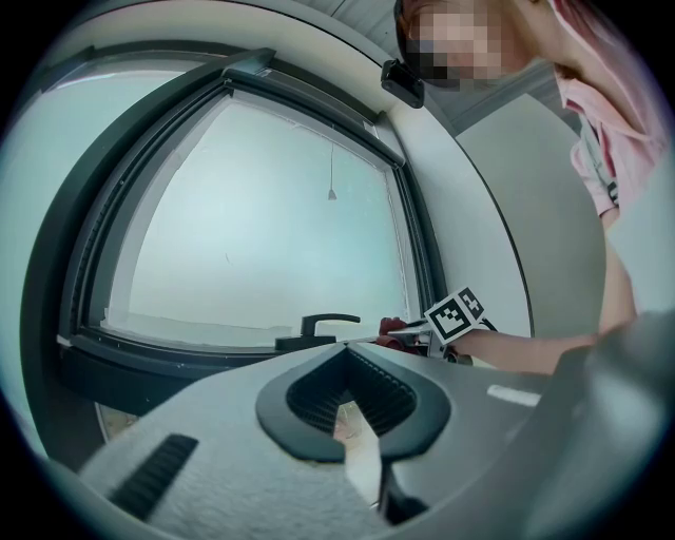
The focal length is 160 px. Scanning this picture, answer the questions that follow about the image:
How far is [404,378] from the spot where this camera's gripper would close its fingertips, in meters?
0.052

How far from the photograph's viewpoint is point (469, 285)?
0.443m

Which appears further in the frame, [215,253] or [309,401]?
[215,253]

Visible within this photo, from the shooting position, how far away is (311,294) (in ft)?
1.134

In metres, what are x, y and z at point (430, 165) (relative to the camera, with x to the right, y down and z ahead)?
(0.419, -0.474, 0.598)

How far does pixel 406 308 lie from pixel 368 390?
1.637ft

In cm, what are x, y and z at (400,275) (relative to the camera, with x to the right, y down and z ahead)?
(22.0, 2.9, 55.6)

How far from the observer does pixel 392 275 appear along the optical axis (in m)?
0.531

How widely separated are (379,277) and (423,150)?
0.700 meters

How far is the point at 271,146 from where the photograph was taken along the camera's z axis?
1.274 ft

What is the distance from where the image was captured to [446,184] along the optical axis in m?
0.536

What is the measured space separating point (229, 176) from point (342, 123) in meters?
0.462

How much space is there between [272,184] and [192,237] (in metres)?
0.229

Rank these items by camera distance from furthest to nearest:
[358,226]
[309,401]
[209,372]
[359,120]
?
1. [359,120]
2. [358,226]
3. [209,372]
4. [309,401]

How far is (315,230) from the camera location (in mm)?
400

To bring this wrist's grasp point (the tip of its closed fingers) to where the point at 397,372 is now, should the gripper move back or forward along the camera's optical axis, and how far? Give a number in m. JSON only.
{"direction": "back", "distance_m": 0.043}

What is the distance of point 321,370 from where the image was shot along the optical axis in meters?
0.078

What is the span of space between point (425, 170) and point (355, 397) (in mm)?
850

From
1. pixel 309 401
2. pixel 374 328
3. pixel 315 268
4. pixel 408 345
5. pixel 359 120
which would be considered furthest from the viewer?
pixel 359 120

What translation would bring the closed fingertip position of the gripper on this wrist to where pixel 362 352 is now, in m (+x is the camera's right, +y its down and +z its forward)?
(0.006, 0.000, -0.018)

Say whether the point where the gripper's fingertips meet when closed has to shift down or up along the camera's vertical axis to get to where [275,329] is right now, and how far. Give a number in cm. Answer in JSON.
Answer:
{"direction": "down", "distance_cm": 6.4}

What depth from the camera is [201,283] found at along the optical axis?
23.0cm

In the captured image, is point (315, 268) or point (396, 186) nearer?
point (315, 268)

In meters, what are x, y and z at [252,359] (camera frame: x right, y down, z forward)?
(-0.127, 0.133, 0.196)

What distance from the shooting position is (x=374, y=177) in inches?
25.88

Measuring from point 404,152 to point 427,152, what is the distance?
0.137 meters

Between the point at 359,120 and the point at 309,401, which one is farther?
the point at 359,120
